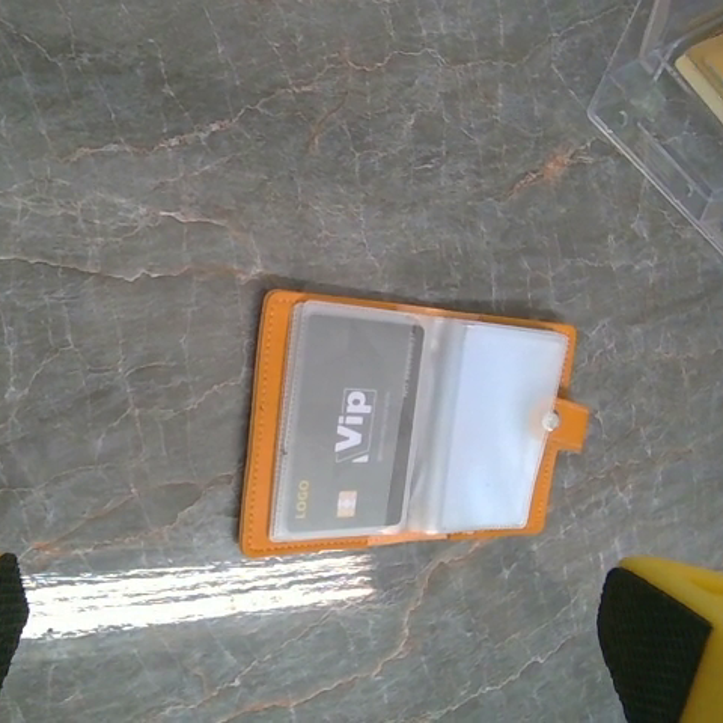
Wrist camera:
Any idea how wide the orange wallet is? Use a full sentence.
In reality, the orange wallet is 10.2 centimeters wide.
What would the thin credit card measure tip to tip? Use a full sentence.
In the real world, the longest dimension of the thin credit card is about 9.2 centimeters.
